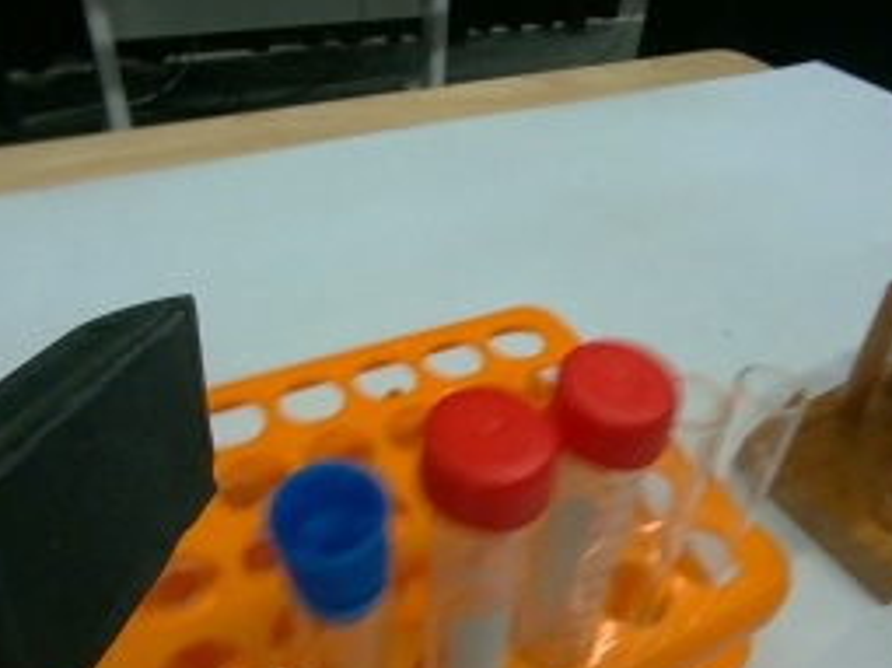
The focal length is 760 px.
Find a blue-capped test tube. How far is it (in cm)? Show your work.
Location: (330, 505)
Edges: (296, 591), (386, 585)
Span in pixels = √((386 − 296)² + (591 − 585)²) = 90 px
Physical span ≈ 1.2 cm
Depth = focal length × physical span / span in pixels = 760 × 1.2 / 90 = 10.1 cm
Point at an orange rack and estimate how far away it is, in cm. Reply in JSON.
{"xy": [201, 655], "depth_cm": 15.7}
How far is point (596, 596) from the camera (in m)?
0.15
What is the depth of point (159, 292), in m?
0.32
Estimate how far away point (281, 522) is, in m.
0.10
